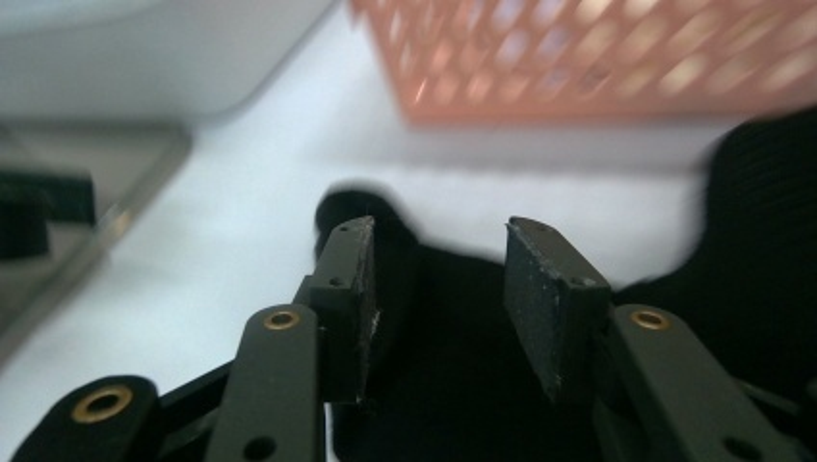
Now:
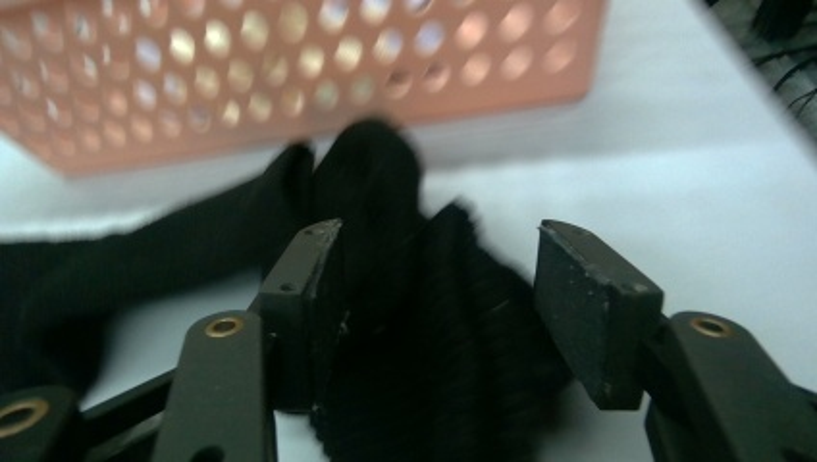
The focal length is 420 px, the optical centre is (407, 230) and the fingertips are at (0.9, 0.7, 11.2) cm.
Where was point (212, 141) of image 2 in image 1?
[613, 107]
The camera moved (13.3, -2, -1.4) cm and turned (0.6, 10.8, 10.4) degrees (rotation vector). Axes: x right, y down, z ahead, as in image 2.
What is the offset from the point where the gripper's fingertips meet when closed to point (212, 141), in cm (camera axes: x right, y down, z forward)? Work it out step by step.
In image 1: (613, 107)
Lens distortion: small
With the camera's turn undone = (613, 107) rotated by (-0.6, -10.8, -10.4) degrees = (499, 94)
Parallax in x = 499 − 212 = 287 px
Pixels from centre = 499 − 407 = 92 px
Depth = (focal length × move right − pixels from centre × move ahead) ÷ parallax = (420 × 13.3 − 92 × (-1.4)) ÷ 287 = (5586 − (-128.8)) ÷ 287 = 5714.8 ÷ 287 = 19.9 cm
Right of the camera = (x − centre x) × depth ÷ focal length = (212 − 407) × 19.9 ÷ 420 = -9.2 cm
Down from the camera = (y − centre y) × depth ÷ focal length = (141 − 230) × 19.9 ÷ 420 = -4.2 cm
Offset = (right, down, depth) − fingertips = (-9.2, -4.2, 19.9) − (0.9, 0.7, 11.2) = (-10.1, -4.9, 8.7) cm
Would closing now pinch that exact spot? no
